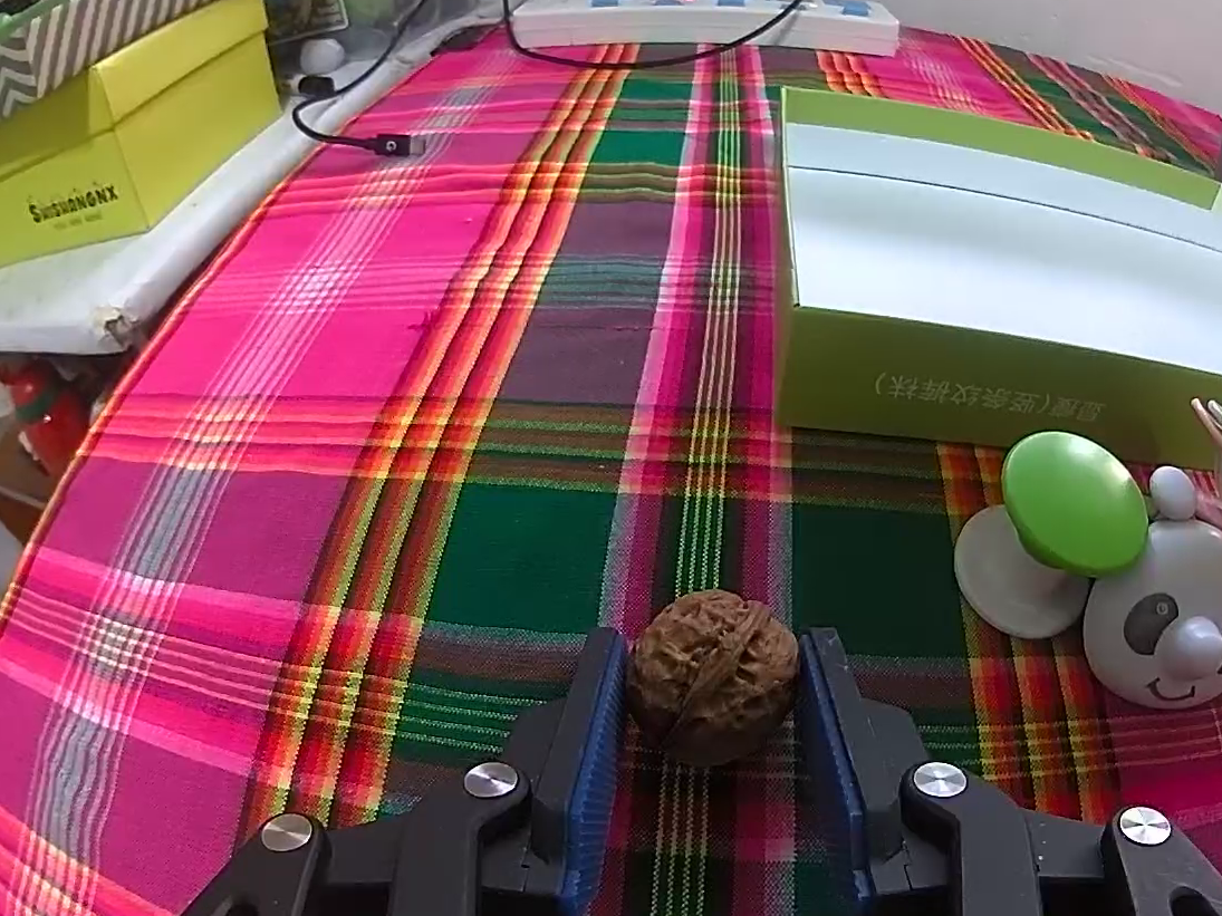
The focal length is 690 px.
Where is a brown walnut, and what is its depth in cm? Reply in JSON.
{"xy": [713, 693], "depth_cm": 10.3}
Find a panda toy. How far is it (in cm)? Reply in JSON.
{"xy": [1171, 620], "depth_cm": 11.1}
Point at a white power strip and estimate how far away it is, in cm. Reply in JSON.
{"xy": [702, 18], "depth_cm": 36.6}
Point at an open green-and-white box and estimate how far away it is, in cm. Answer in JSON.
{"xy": [1048, 375], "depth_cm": 14.2}
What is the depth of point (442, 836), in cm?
6.6
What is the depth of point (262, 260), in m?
0.215
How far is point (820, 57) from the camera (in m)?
0.368
